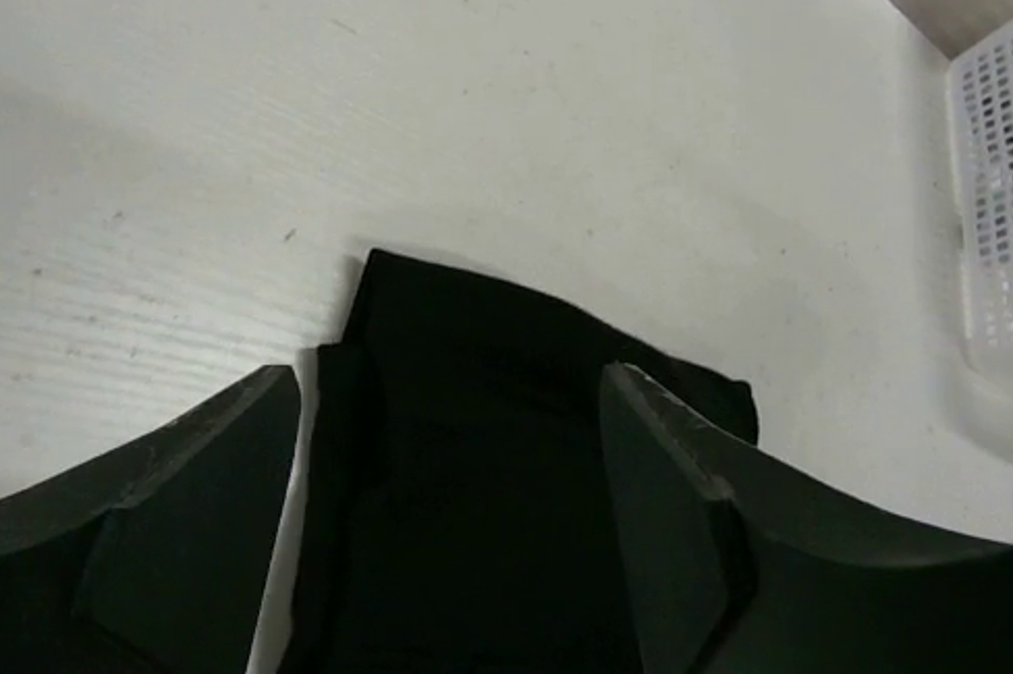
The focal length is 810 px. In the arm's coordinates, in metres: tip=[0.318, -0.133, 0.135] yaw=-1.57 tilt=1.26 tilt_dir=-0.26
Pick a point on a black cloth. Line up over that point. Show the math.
Black cloth: pixel (466, 623)
Going straight down, the gripper lands at: (195, 439)
Error right in the image ≈ 0.098 m
Error up in the image ≈ -0.057 m
Image right, in the arm's axes = (cos(yaw), sin(yaw)) = (cos(-1.57), sin(-1.57)) = (0.001, -1.000)
Image up, in the arm's axes = (-sin(yaw), cos(yaw)) = (1.000, 0.001)
Move = error right × image right + error up × image up = 0.098 × (0.001, -1.000) + (-0.057) × (1.000, 0.001) = (-0.057, -0.098) m
New position = tip + move = (0.318, -0.133) + (-0.057, -0.098) = (0.261, -0.231) m
Distance to move = √((-0.057)² + (-0.098)²) = 0.113 m
Lined up to begin with (within 0.02 m)? 0.113 ≥ 0.02, so no
